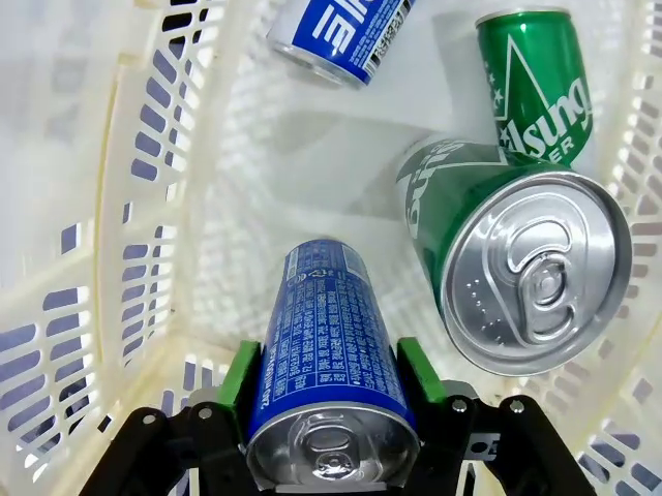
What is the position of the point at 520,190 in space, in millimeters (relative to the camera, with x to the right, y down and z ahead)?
(41, -14, 73)

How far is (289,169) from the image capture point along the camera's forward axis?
201 millimetres

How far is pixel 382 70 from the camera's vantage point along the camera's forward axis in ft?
0.587

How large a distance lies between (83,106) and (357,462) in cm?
13.5

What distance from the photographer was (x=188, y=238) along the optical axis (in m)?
0.215

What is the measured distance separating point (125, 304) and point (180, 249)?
0.202ft

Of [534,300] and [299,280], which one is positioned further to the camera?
[299,280]

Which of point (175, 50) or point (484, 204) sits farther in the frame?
point (175, 50)

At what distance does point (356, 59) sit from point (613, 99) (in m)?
0.167

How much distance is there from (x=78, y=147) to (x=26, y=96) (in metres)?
0.031

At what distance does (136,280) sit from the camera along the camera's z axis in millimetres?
166

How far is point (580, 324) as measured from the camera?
80mm

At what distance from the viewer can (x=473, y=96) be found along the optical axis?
0.589ft

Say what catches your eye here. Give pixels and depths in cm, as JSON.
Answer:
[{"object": "basket", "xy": [124, 207], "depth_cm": 13.8}, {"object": "blue can", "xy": [326, 351], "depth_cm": 11.3}]

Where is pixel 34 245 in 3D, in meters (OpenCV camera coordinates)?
(-0.088, -0.003, 0.087)

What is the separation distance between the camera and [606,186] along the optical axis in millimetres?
177

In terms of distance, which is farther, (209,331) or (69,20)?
(209,331)

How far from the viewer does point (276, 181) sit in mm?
203
